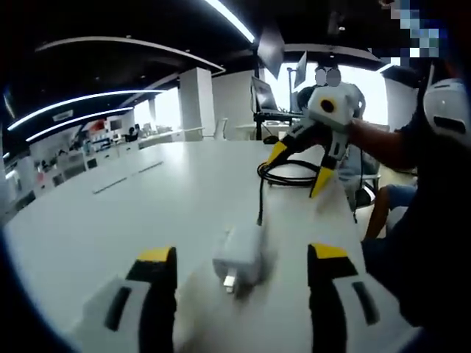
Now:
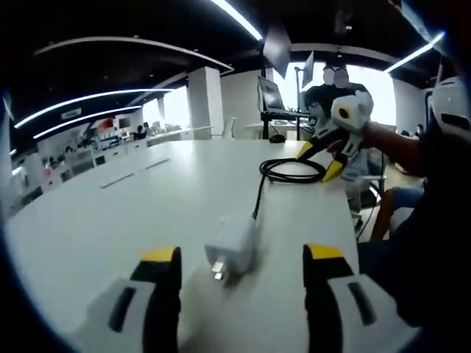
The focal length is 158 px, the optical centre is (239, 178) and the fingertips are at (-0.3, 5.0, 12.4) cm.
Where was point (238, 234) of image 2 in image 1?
[246, 245]
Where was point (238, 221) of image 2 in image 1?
[244, 231]
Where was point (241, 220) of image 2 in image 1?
[248, 230]
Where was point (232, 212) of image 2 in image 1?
[234, 218]
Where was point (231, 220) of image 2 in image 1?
[237, 231]
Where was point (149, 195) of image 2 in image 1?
[143, 201]
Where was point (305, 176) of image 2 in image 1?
[304, 178]
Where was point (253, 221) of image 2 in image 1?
[259, 229]
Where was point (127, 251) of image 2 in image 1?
[123, 254]
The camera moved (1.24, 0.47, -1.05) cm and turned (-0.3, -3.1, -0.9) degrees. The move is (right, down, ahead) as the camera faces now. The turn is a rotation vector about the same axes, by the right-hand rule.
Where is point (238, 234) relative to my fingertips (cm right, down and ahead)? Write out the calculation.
Match in image 1: (246, 245)
Lens distortion: small
Corrected for the turn = (246, 245) rotated by (0.3, 3.1, 0.9) degrees = (254, 244)
Parallax in x = 254 - 238 = 16 px
Pixels from centre = 254 - 239 = 15 px
Depth = (focal length × move right - pixels from centre × move ahead) / parallax = (158 × 1.24 - 15 × (-1.05)) / 16 = (195.92 - (-15.75)) / 16 = 211.67 / 16 = 13.2 cm
Right of the camera ≈ -0.1 cm
Down from the camera ≈ 4.9 cm
Offset = (right, down, depth) - fingertips = (-0.1, 4.9, 13.2) - (-0.3, 5.0, 12.4) = (0.2, -0.1, 0.8) cm
Between the fingers? maybe
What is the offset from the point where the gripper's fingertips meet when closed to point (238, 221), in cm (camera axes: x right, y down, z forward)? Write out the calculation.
Match in image 1: (244, 231)
Lens distortion: small
Corrected for the turn = (244, 231) rotated by (0.3, 3.1, 0.9) degrees = (252, 230)
Parallax in x = 252 - 238 = 14 px
Pixels from centre = 252 - 239 = 13 px
Depth = (focal length × move right - pixels from centre × move ahead) / parallax = (158 × 1.24 - 13 × (-1.05)) / 14 = (195.92 - (-13.65)) / 14 = 209.57 / 14 = 15.0 cm
Right of the camera = (x - centre x) × depth / focal length = (238 - 239) × 15.0 / 158 = -0.1 cm
Down from the camera = (y - centre y) × depth / focal length = (221 - 178) × 15.0 / 158 = 4.1 cm
Offset = (right, down, depth) - fingertips = (-0.1, 4.1, 15.0) - (-0.3, 5.0, 12.4) = (0.2, -0.9, 2.6) cm
Between the fingers? no
